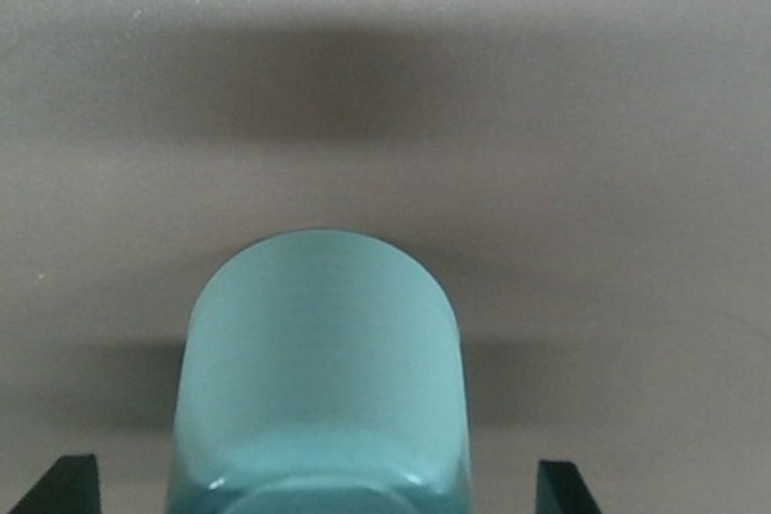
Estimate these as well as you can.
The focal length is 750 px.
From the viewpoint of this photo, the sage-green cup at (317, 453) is 13 cm away.
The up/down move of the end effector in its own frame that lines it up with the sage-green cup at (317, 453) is 2 cm up.
